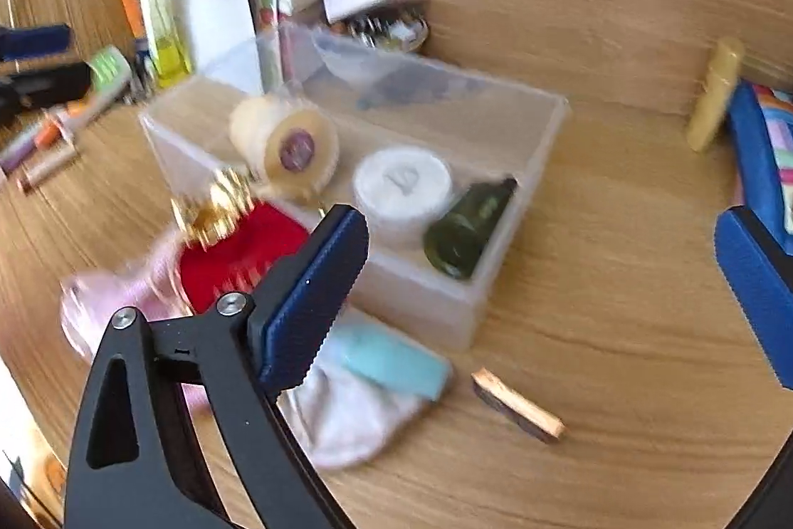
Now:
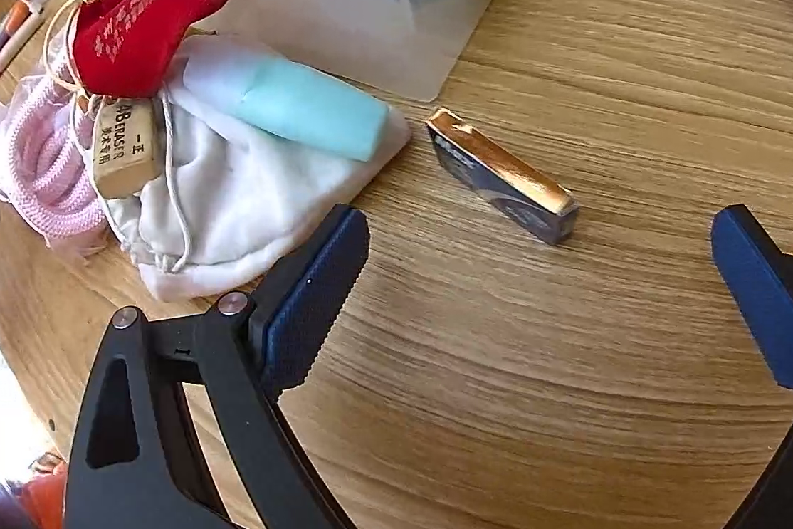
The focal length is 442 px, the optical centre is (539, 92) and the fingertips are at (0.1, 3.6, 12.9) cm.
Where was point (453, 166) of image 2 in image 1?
[484, 396]
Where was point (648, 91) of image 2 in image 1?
[618, 343]
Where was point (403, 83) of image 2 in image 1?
[447, 337]
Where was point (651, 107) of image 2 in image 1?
[620, 354]
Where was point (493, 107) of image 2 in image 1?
[509, 354]
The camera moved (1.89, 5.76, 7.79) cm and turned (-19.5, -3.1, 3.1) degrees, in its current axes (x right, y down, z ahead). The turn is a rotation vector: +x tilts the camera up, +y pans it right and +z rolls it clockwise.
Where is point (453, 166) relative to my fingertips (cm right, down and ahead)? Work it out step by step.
Same point in image 1: (484, 396)
Lens distortion: too large to triangulate
Depth by eye ≈ 13.5 cm
Right of the camera = (x - centre x) · depth / focal length = (453 - 539) · 13.5 / 442 = -2.6 cm
Down from the camera = (y - centre y) · depth / focal length = (166 - 92) · 13.5 / 442 = 2.3 cm
From the fingertips = (right, down, depth) - fingertips = (-2.6, 2.3, 13.5) - (0.1, 3.6, 12.9) = (-2.7, -1.3, 0.6) cm
Between the fingers? maybe
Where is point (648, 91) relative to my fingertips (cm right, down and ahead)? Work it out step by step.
Same point in image 1: (618, 343)
Lens distortion: too large to triangulate
Depth by eye ≈ 16.9 cm
Right of the camera = (x - centre x) · depth / focal length = (648 - 539) · 16.9 / 442 = 4.2 cm
Down from the camera = (y - centre y) · depth / focal length = (91 - 92) · 16.9 / 442 = 0.0 cm
From the fingertips = (right, down, depth) - fingertips = (4.2, 0.0, 16.9) - (0.1, 3.6, 12.9) = (4.1, -3.6, 4.0) cm
Between the fingers? no
